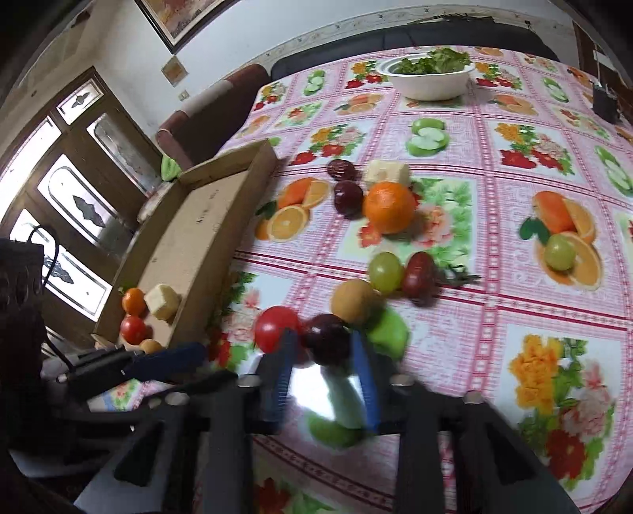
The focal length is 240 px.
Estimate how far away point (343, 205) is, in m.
0.187
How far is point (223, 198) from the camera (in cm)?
30.0
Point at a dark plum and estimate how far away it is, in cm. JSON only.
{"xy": [327, 343], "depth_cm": 11.9}
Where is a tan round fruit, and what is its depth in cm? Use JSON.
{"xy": [352, 301], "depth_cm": 13.0}
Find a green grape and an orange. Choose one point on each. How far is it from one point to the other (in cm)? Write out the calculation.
Green grape: at (386, 271), depth ~ 13.4 cm
Orange: at (390, 206), depth ~ 14.8 cm
Offset in the image plane ~ 4.2 cm
Depth offset = 14.8 - 13.4 = 1.4 cm
Total distance = sqrt(offset in the image plane**2 + depth offset**2) = sqrt(4.2**2 + 1.4**2) = 4.4 cm
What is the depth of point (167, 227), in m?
0.336
